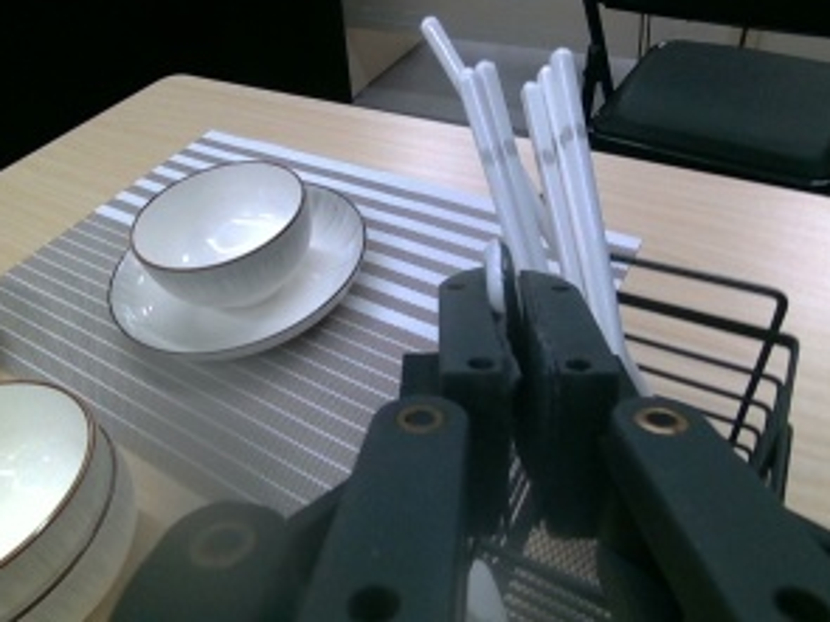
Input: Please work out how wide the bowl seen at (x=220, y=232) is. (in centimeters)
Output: 11.5 centimeters.
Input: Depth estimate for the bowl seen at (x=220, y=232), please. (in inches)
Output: 17.2 inches.
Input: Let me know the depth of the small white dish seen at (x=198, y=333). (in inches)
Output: 16.4 inches.
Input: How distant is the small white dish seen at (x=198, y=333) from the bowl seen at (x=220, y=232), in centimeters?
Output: 7.4 centimeters.
